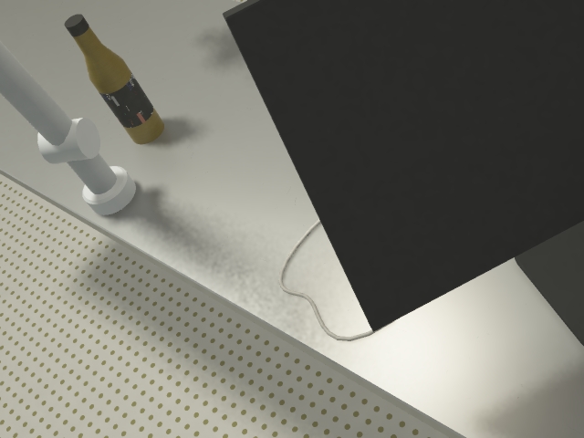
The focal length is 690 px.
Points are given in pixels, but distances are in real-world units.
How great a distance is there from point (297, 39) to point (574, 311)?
48.0 centimetres

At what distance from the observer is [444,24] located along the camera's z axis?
0.449 metres

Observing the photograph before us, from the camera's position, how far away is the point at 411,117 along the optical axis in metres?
0.494

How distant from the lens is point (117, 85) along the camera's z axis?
1071mm

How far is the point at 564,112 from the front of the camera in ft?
1.802

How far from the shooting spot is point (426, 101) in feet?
1.606

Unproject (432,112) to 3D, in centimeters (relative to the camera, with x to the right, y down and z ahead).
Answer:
(10.2, -7.7, 49.9)

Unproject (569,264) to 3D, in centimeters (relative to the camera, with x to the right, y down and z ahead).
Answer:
(31.2, 5.1, 76.9)

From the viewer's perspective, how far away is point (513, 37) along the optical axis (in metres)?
0.478

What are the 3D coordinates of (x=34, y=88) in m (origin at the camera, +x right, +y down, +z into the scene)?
(-0.336, -0.171, 0.913)

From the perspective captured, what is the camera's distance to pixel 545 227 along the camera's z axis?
25.58 inches

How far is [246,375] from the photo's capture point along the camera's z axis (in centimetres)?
186.0

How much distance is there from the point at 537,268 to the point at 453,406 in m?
0.185

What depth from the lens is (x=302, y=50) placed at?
425mm
